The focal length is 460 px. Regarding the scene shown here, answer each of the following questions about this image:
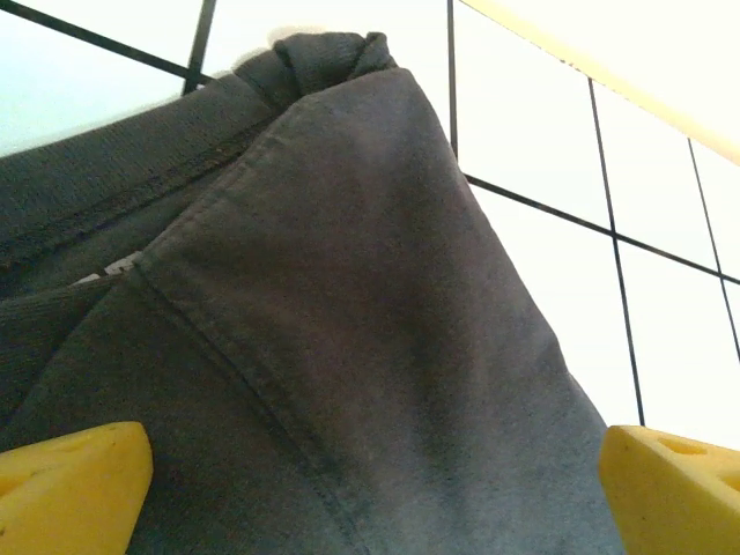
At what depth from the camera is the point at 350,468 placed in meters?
0.112

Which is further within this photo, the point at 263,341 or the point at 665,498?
the point at 263,341

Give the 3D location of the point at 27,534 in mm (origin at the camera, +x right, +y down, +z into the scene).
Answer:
(-47, 35, 63)

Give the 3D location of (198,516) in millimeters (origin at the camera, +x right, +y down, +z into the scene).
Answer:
(-36, 51, 98)

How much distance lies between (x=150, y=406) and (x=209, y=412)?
0.012 m

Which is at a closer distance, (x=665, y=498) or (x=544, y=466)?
(x=665, y=498)

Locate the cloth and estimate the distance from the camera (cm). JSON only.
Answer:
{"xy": [347, 289], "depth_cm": 12.6}

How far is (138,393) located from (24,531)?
0.038 m

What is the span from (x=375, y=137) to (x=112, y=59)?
0.076 m

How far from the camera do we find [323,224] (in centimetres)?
12.5

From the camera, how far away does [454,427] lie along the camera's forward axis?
0.129m

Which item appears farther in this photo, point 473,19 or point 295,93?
point 473,19

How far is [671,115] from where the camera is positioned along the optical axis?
0.284 m

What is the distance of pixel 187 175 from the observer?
4.88 inches

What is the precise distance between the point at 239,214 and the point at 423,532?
0.313ft

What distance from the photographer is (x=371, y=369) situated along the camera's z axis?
124 millimetres

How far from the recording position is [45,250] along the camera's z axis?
0.104 m

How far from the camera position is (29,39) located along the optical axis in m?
0.117
